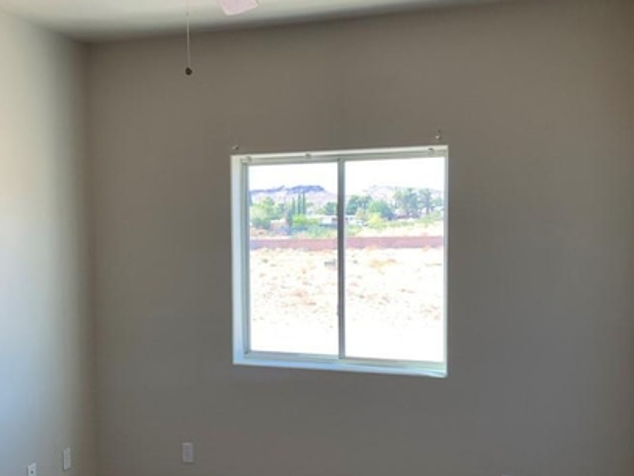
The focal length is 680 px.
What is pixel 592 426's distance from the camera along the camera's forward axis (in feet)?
10.9

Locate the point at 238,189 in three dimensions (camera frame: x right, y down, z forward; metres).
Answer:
(-0.46, -0.28, 3.94)

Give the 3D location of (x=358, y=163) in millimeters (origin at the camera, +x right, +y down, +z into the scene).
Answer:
(222, -405, 3778)

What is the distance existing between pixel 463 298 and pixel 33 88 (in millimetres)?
2537

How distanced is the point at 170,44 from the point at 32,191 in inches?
45.2

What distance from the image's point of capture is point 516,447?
3.43 meters

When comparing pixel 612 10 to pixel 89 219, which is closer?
pixel 612 10

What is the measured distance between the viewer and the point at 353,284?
3.82m

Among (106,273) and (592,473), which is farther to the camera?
(106,273)

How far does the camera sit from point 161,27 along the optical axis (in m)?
3.78

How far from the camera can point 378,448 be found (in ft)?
11.9

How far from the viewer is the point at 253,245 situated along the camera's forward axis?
399 cm

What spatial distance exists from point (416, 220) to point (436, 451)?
1222 mm

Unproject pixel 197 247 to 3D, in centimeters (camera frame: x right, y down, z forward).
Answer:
(-69, 6, 391)

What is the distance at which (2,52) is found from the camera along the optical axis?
3442 mm

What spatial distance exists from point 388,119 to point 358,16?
1.81 feet

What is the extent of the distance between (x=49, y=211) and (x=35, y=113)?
535 mm

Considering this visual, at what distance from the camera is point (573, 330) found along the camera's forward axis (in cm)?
336

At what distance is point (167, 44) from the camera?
396 cm

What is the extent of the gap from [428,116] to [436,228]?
582 millimetres
